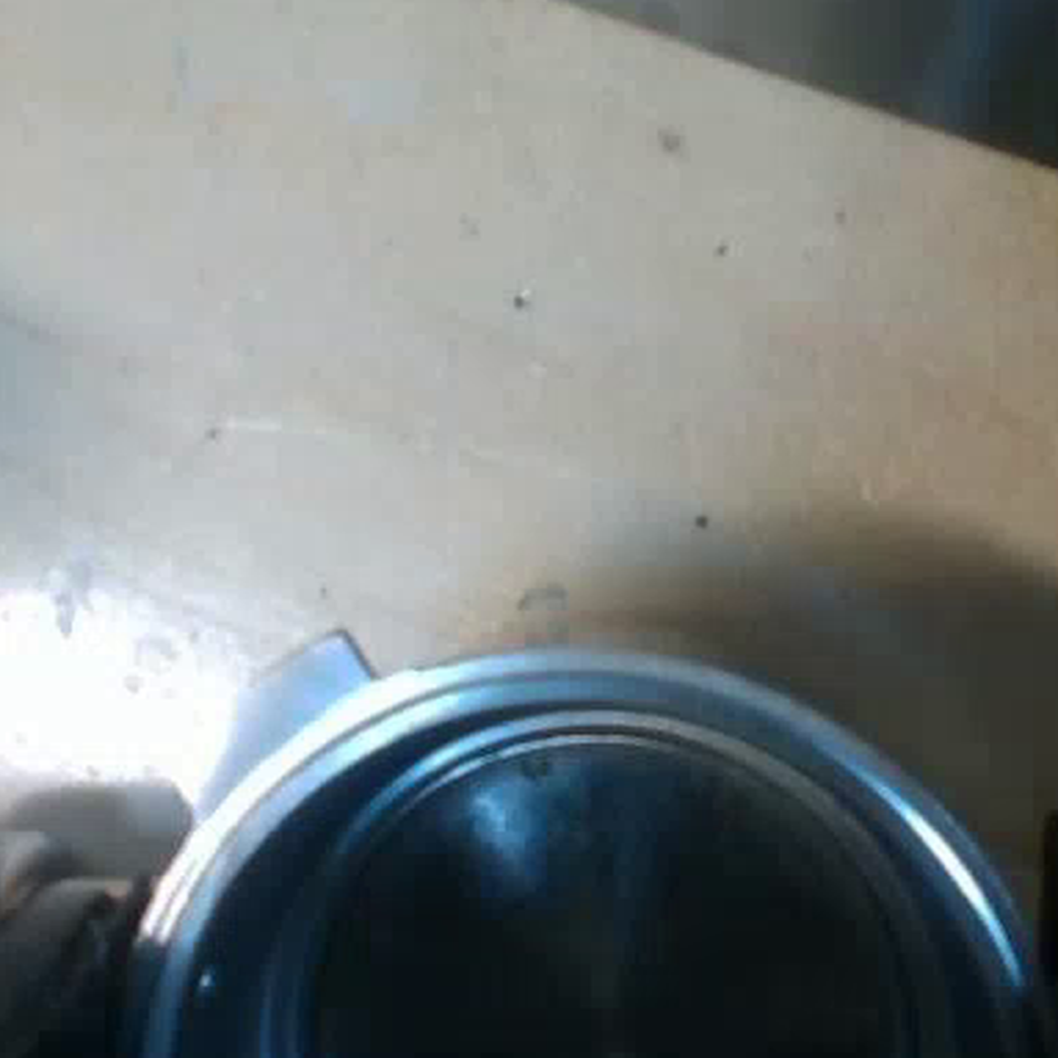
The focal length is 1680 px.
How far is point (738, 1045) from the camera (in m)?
0.122
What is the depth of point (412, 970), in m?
0.121
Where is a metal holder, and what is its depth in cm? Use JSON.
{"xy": [578, 691], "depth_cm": 10.6}
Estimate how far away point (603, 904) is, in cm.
11.9
